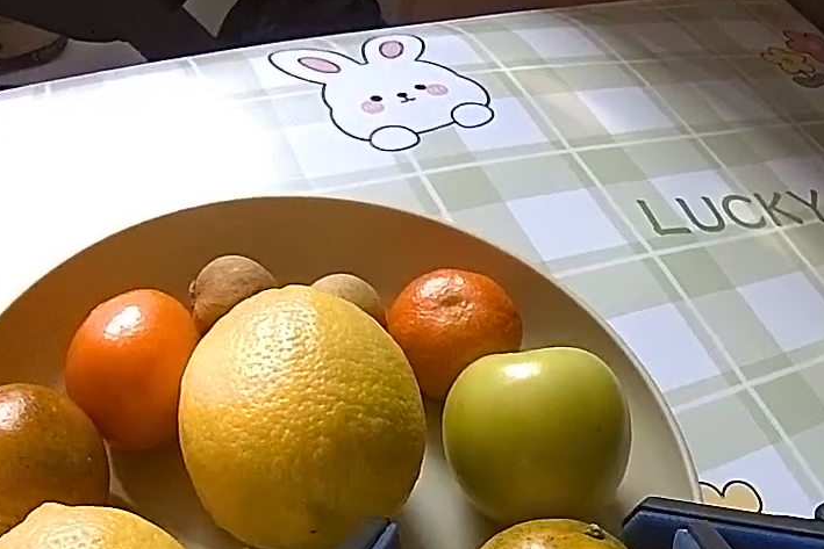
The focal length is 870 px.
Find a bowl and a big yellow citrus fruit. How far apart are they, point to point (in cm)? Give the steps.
Bowl: pixel (307, 238), depth ≈ 24.5 cm
Big yellow citrus fruit: pixel (301, 401), depth ≈ 16.7 cm
Gap in the image plane ≈ 4.5 cm
Depth gap = 24.5 - 16.7 = 7.8 cm
Total distance = √(gap in the image plane² + depth gap²) = √(4.5² + 7.8²) = 9.0 cm
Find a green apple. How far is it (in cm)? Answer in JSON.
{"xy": [534, 427], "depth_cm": 19.3}
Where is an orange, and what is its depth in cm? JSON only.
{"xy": [127, 359], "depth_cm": 18.5}
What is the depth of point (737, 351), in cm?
28.4
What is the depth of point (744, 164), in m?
0.358
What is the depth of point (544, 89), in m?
0.359
